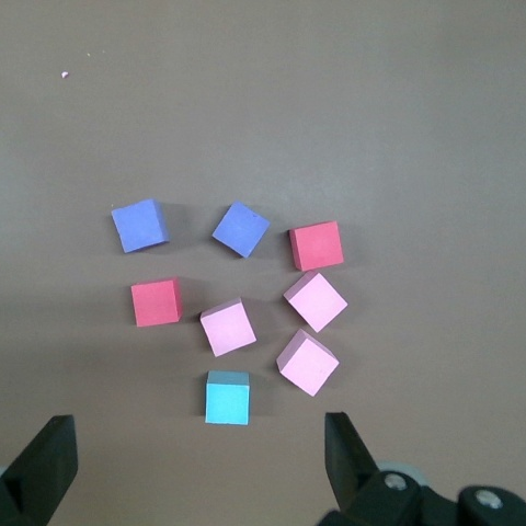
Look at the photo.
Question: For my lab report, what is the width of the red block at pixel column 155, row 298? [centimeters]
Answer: About 6.5 centimeters.

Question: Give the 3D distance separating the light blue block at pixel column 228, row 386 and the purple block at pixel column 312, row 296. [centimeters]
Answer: About 17.6 centimeters.

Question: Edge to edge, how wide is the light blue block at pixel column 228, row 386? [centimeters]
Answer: About 6.1 centimeters.

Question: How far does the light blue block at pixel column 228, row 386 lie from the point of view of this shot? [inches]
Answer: About 23.9 inches.

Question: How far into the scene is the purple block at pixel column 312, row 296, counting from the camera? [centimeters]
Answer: About 59.3 centimeters.

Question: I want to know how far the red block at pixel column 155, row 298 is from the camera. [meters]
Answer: About 0.593 meters.

